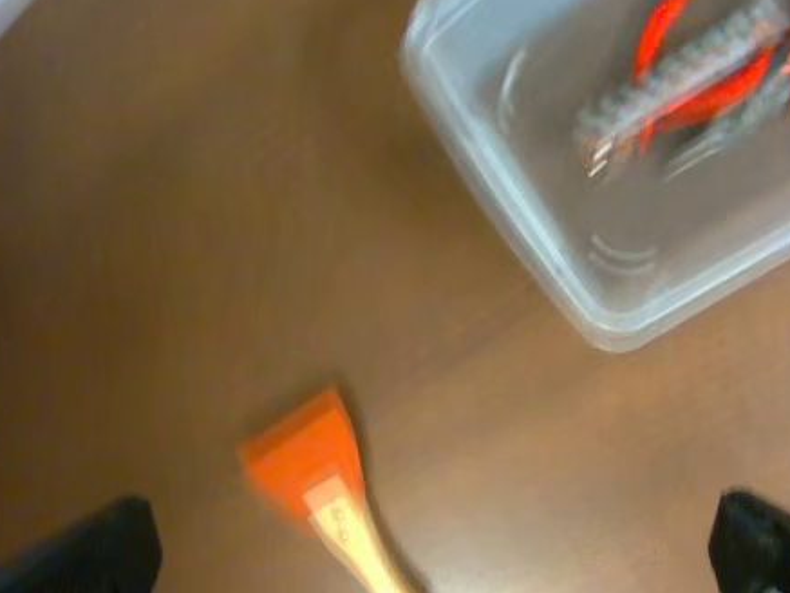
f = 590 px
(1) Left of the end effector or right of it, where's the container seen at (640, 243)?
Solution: Right, as far as I can tell.
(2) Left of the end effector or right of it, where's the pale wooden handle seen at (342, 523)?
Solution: Left, as far as I can tell.
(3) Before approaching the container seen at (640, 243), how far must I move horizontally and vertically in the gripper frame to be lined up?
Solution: The in-plane displacement from the gripper axis to the container seen at (640, 243) amounts to 12.2 cm to the right and 4.5 cm down.
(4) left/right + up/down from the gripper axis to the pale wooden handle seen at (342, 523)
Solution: It's 6.9 cm to the left and 24.4 cm down in the gripper's frame.
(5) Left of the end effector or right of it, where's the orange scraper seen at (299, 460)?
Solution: Left, as far as I can tell.
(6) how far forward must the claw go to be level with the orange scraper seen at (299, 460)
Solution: 26.2 cm or so.
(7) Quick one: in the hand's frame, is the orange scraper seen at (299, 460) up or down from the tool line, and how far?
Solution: The up/down move of the end effector in its own frame that lines it up with the orange scraper seen at (299, 460) is 20.6 cm down.
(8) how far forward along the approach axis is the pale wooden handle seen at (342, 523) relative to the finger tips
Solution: 23.9 cm.
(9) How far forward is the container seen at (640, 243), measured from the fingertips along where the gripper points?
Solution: Roughly 26.9 cm ahead of the tips.
